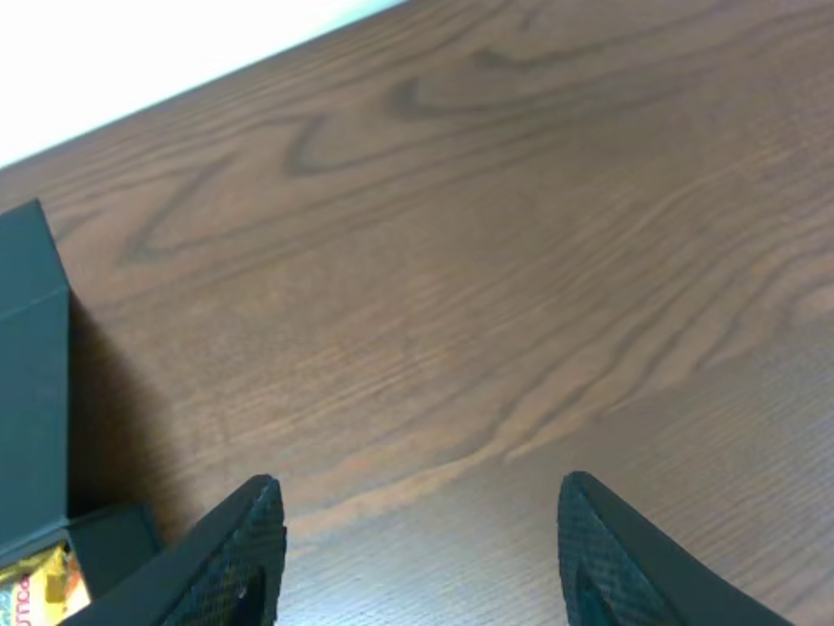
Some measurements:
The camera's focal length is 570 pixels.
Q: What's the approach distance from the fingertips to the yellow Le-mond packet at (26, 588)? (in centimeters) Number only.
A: 16.9
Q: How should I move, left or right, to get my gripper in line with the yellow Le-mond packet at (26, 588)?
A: left
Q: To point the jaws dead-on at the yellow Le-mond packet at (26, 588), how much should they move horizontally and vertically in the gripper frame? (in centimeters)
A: 24.1 to the left, then 22.9 down
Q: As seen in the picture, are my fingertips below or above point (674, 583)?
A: above
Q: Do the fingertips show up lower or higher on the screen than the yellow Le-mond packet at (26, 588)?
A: higher
